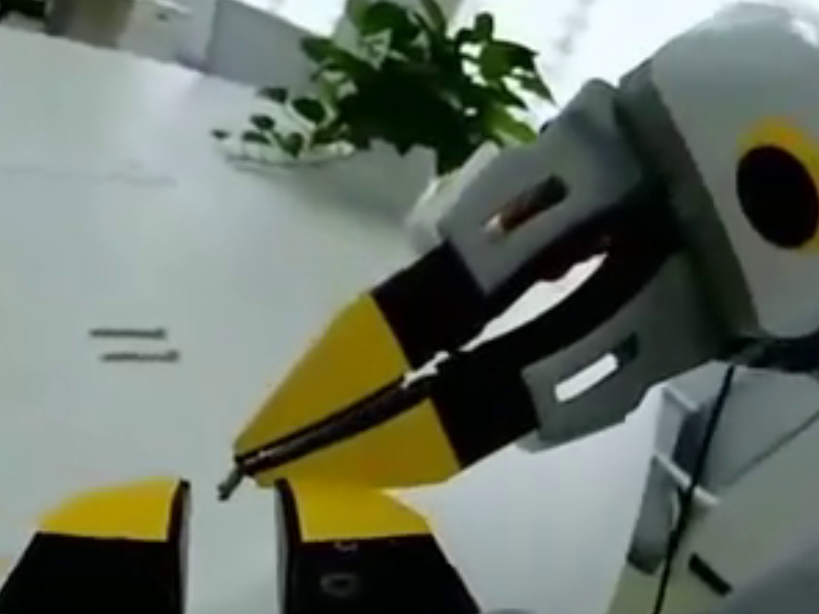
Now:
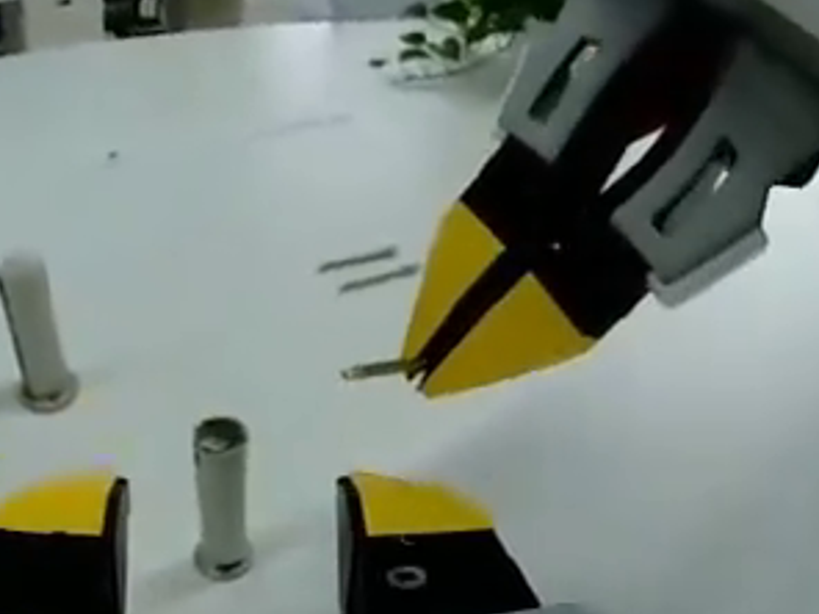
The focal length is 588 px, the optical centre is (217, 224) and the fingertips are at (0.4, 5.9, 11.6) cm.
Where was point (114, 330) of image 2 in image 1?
out of view
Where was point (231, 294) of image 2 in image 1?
[6, 335]
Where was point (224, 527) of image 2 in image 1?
out of view
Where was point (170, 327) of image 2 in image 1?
out of view
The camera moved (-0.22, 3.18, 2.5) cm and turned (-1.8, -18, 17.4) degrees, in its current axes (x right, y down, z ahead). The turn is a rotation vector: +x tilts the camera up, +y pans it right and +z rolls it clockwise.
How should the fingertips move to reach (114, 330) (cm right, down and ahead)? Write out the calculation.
Same point in image 1: out of view, so can't triangulate
Depth by eye ~ 27.9 cm
Right of the camera ~ -5.0 cm
Down from the camera ~ 5.2 cm
Offset = (right, down, depth) - fingertips = (-5.0, 5.2, 27.9) - (0.4, 5.9, 11.6) = (-5.4, -0.7, 16.3) cm
Between the fingers? no
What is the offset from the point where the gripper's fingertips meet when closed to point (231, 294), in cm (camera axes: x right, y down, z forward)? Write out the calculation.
Same point in image 1: (6, 335)
Lens distortion: too large to triangulate
Depth by eye ~ 30.7 cm
Right of the camera = (x - centre x) * depth / focal length = (231 - 217) * 30.7 / 588 = 0.7 cm
Down from the camera = (y - centre y) * depth / focal length = (294 - 224) * 30.7 / 588 = 3.7 cm
Offset = (right, down, depth) - fingertips = (0.7, 3.7, 30.7) - (0.4, 5.9, 11.6) = (0.3, -2.2, 19.1) cm
Between the fingers? no
